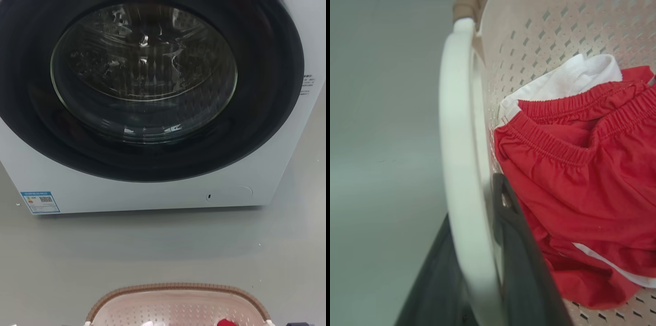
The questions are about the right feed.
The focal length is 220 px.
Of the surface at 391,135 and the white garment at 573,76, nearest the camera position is the white garment at 573,76.
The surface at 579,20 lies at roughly 153 mm from the camera.
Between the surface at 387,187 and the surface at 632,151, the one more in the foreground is the surface at 632,151.
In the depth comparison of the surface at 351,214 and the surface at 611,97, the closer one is the surface at 611,97.
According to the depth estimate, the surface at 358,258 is 296 mm from the camera.
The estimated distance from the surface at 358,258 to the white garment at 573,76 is 348 mm.
